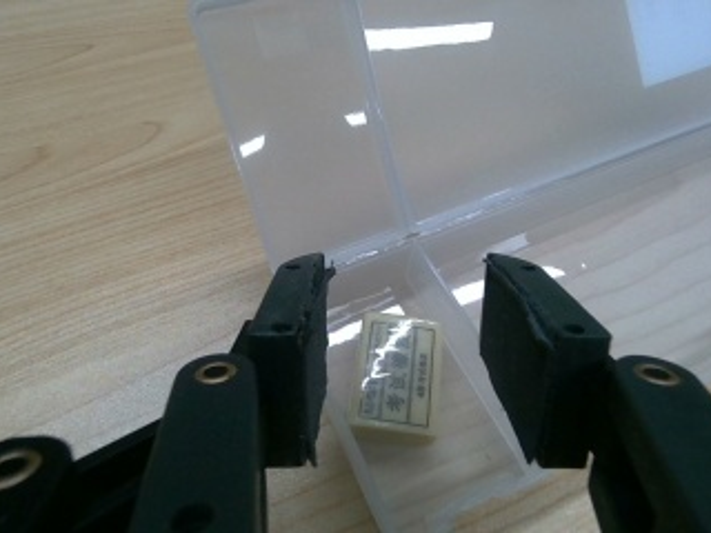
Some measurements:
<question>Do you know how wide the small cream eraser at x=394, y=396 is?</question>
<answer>2.3cm</answer>
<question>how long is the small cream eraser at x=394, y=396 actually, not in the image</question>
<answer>3.4cm end to end.</answer>
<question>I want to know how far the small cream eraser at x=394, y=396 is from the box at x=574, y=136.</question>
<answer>I get 10.9cm.</answer>
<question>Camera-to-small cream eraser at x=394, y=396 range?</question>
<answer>Its depth is about 13.5cm.</answer>
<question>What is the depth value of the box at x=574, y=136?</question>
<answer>I'd estimate 16.7cm.</answer>
